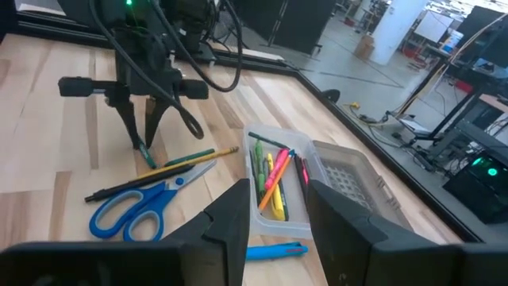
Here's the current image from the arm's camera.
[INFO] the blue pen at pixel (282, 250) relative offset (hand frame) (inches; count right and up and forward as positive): (+0.9, -7.0, +6.1)
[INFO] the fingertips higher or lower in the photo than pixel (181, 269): higher
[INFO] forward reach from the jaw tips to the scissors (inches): 6.9
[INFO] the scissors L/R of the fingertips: left
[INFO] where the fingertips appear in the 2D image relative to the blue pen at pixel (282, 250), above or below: above
